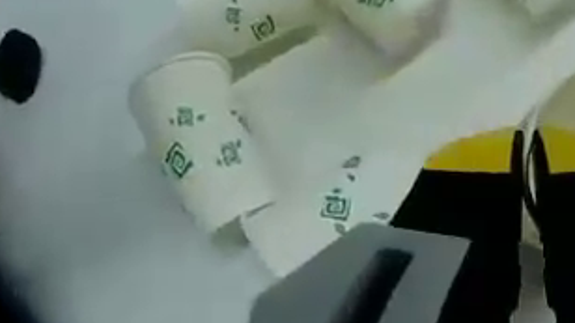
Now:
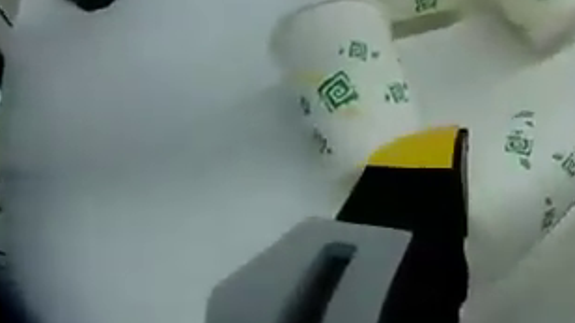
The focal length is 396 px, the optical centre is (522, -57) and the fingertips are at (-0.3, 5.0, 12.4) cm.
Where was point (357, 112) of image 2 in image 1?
[197, 180]
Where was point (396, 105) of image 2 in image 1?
[228, 168]
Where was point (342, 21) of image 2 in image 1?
[168, 86]
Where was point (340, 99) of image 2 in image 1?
[181, 169]
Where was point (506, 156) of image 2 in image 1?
[322, 221]
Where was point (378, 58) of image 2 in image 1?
[205, 121]
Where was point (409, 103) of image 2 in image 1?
[244, 162]
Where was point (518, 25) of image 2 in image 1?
[365, 34]
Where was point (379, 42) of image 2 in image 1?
[210, 98]
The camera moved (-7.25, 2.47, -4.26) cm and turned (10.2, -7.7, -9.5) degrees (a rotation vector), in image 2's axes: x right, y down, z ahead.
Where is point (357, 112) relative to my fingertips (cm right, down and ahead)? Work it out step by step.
In image 1: (197, 180)
Lens distortion: too large to triangulate
Depth by eye ≈ 14.7 cm
Right of the camera ≈ -7.0 cm
Down from the camera ≈ 7.2 cm
From the fingertips = (right, down, depth) − fingertips = (-7.0, 7.2, 14.7) − (-0.3, 5.0, 12.4) = (-6.7, 2.2, 2.3) cm
Between the fingers? no
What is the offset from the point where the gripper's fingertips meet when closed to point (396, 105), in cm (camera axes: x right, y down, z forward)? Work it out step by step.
In image 1: (228, 168)
Lens distortion: too large to triangulate
Depth by eye ≈ 16.0 cm
Right of the camera ≈ -5.6 cm
Down from the camera ≈ 7.2 cm
From the fingertips = (right, down, depth) − fingertips = (-5.6, 7.2, 16.0) − (-0.3, 5.0, 12.4) = (-5.3, 2.2, 3.6) cm
Between the fingers? no
